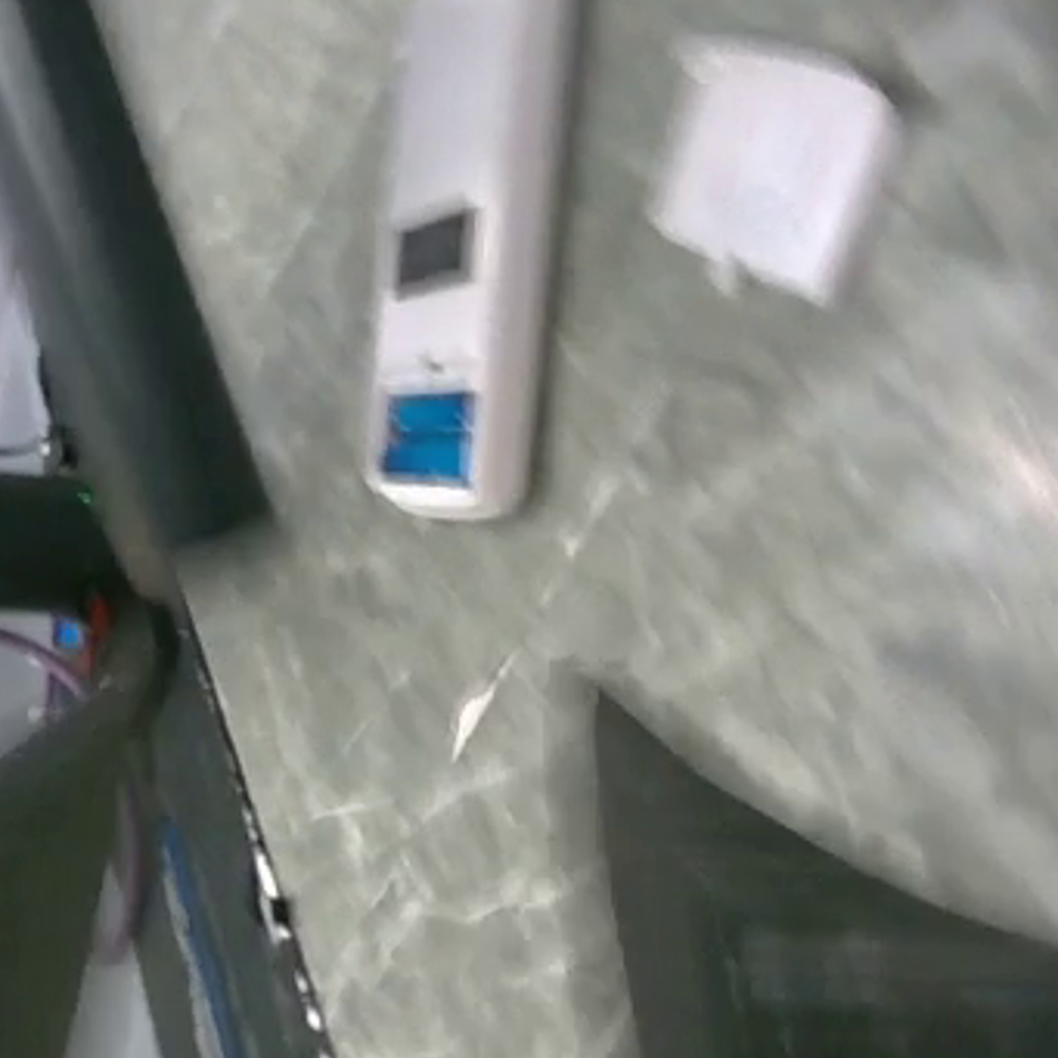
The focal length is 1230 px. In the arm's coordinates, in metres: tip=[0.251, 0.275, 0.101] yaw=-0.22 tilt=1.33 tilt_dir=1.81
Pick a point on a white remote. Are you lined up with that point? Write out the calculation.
White remote: at (488, 35)
Spot straight below the gripper: (870, 717)
Gap right in the image ≈ -0.072 m
Gap up in the image ≈ 0.152 m
Image right, in the arm's axes = (cos(yaw), sin(yaw)) = (cos(-0.22), sin(-0.22)) = (0.976, -0.218)
Image up, in the arm's axes = (-sin(yaw), cos(yaw)) = (0.218, 0.976)
Move = gap right × image right + gap up × image up = -0.072 × (0.976, -0.218) + 0.152 × (0.218, 0.976) = (-0.037, 0.164) m
New position = tip + move = (0.251, 0.275) + (-0.037, 0.164) = (0.214, 0.439) m
Length of the move = √((-0.037)² + 0.164²) = 0.168 m
Lined up (within 0.02 m)? 0.168 ≥ 0.02, so no
